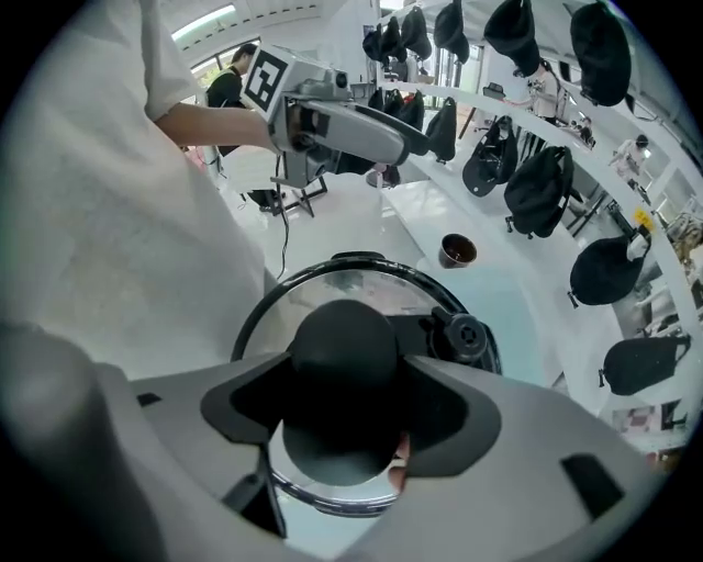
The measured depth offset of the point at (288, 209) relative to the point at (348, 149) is 159.4 cm.
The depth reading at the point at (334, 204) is 166.9 cm.
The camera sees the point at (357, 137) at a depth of 10.1 cm.
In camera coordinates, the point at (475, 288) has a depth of 37.4 cm.
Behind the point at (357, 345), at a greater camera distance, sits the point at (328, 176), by 190.9 cm.
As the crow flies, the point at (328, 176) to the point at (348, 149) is 228.2 cm.
